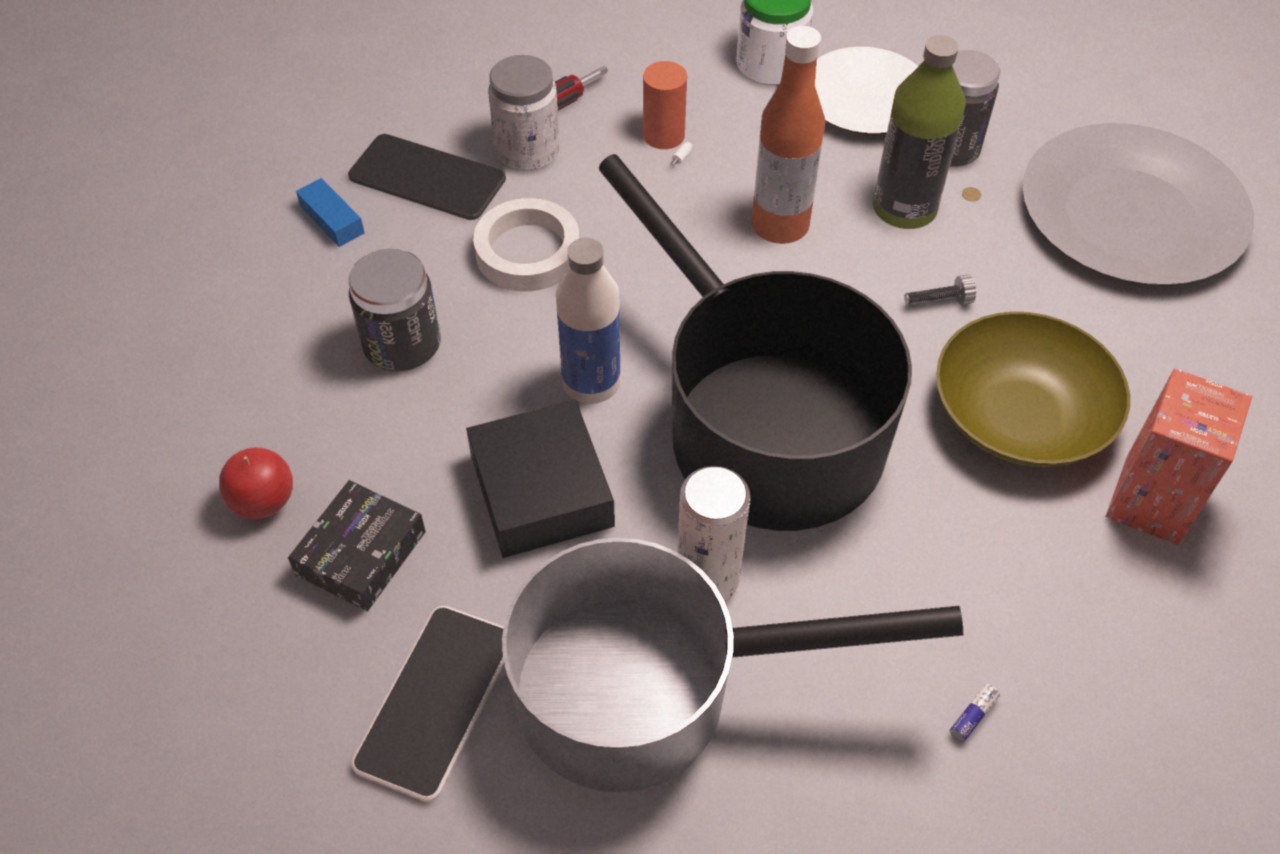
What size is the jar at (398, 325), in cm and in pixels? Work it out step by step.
Real span: about 11.2 cm
Endpoints: (380, 250), (409, 369)
Span in pixels = sqrt((409 - 380)^2 + (369 - 250)^2) = 122 px
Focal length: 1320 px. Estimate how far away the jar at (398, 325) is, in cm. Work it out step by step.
Distance from the camera = focal length * real span / span in pixels = 1320 * 11.2 / 122 = 121.2 cm
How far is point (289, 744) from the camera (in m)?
1.021
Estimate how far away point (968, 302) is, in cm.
127.3
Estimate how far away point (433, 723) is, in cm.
102.2
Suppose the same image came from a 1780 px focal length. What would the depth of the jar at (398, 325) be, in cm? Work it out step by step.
Distance from the camera = focal length * real span / span in pixels = 1780 * 11.2 / 122 = 163.4 cm
